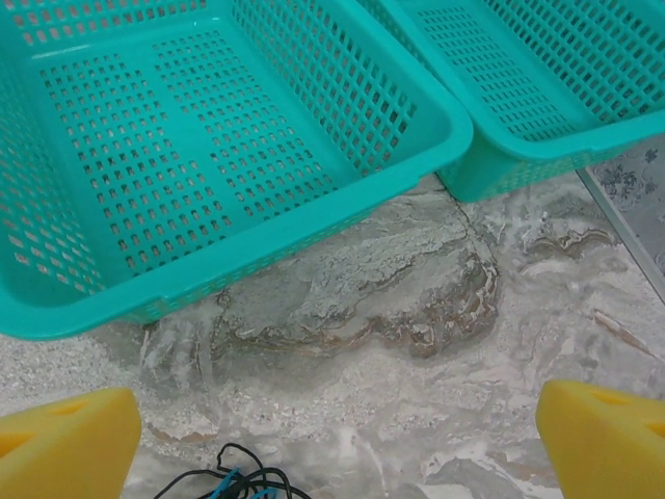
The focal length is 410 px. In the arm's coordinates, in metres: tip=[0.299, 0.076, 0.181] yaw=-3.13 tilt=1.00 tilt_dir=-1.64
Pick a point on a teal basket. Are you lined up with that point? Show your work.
Teal basket: at (188, 140)
Going straight down, the gripper lands at: (306, 461)
Gap right in the image ≈ -0.101 m
Gap up in the image ≈ 0.235 m
Image right, in the arm's axes = (cos(yaw), sin(yaw)) = (cos(-3.13), sin(-3.13)) = (-1.000, -0.012)
Image up, in the arm's axes = (-sin(yaw), cos(yaw)) = (0.012, -1.000)
Move = gap right × image right + gap up × image up = -0.101 × (-1.000, -0.012) + 0.235 × (0.012, -1.000) = (0.104, -0.234) m
Goal = tip + move = (0.299, 0.076) + (0.104, -0.234) = (0.403, -0.158) m
Distance to move = √(0.104² + (-0.234)²) = 0.256 m
Lined up (within 0.02 m)? 0.256 ≥ 0.02, so no
